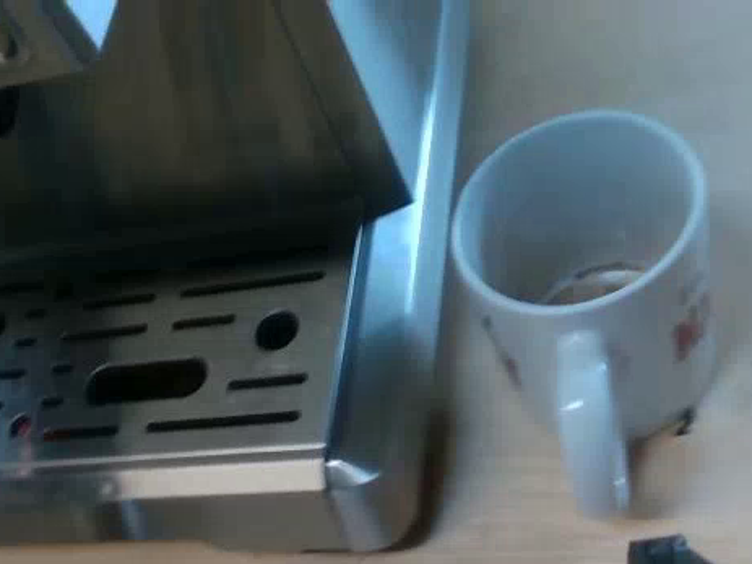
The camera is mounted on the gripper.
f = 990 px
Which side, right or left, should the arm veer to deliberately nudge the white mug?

right

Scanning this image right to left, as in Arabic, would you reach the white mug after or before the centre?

before

